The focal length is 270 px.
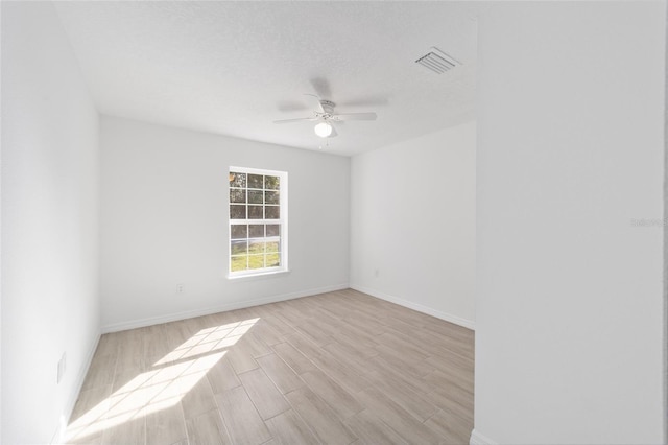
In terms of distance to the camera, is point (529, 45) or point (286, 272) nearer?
point (529, 45)

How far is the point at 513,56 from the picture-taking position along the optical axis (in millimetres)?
1377

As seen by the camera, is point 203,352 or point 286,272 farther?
point 286,272

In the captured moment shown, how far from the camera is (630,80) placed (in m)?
1.03

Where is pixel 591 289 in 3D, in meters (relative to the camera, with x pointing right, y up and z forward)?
(1.09, -0.28, 1.13)

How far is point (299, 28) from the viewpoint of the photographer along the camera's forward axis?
166 cm

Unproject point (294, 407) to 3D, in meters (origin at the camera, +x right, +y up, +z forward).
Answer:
(-0.28, -1.31, 1.89)

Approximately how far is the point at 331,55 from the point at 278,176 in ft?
9.14

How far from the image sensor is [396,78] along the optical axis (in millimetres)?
2234

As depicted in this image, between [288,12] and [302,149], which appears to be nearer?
[288,12]

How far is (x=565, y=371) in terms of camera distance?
1.21 meters

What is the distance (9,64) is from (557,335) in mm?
2534

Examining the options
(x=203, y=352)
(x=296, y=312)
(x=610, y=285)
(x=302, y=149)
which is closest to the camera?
(x=610, y=285)

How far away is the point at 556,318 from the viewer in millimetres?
1231

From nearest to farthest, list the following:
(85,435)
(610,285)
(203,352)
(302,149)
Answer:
(610,285) → (85,435) → (203,352) → (302,149)

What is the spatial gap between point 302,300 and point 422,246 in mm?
2104

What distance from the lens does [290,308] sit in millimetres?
3992

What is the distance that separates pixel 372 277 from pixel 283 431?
325 cm

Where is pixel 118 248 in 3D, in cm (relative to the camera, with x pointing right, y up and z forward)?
(-255, -30, 317)

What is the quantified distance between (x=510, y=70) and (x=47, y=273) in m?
2.62

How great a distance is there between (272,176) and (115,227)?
2211 mm

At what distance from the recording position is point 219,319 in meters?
3.55

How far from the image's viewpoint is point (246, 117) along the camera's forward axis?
3.11 metres
